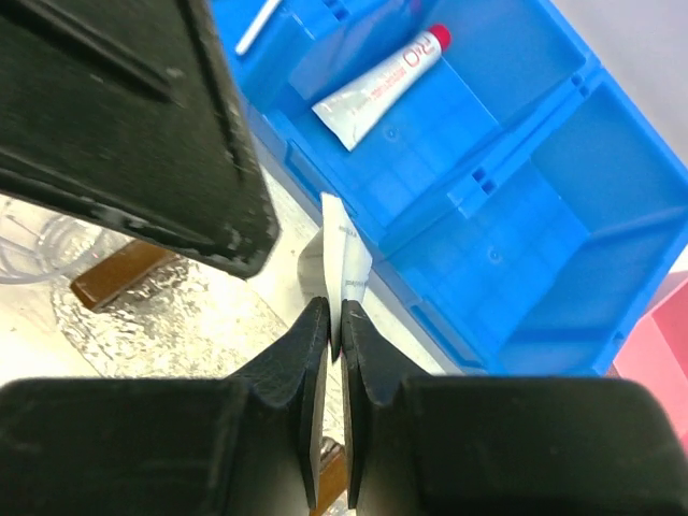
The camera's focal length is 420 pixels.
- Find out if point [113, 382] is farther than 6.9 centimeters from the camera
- No.
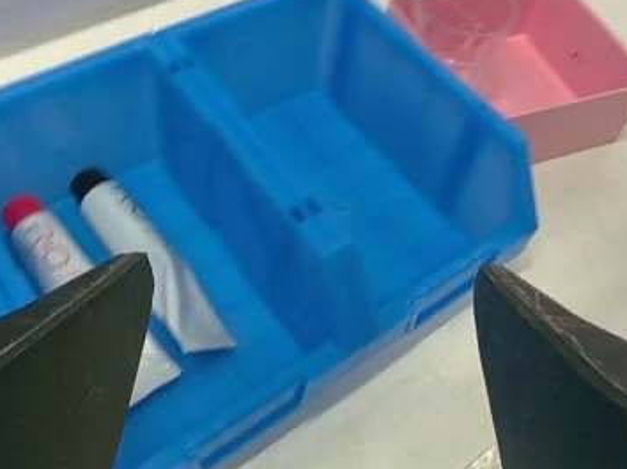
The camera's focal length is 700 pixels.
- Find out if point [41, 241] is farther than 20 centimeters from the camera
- Yes.
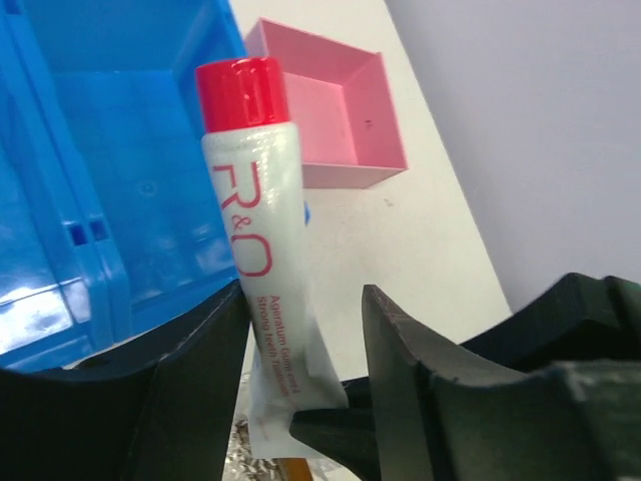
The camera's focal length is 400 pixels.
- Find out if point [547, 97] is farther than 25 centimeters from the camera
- Yes.
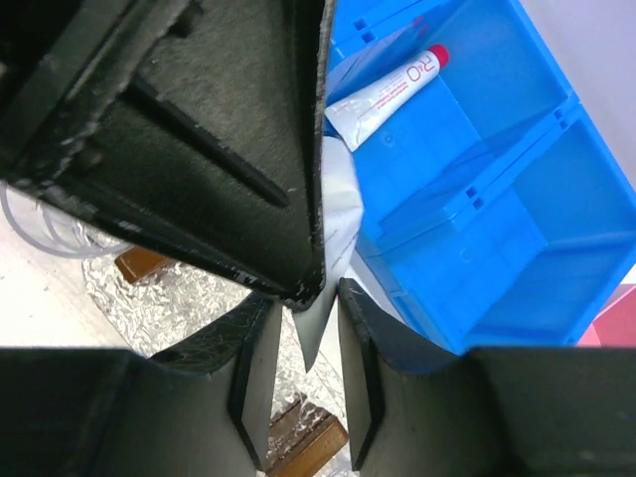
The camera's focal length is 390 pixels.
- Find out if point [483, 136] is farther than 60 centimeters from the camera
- No.
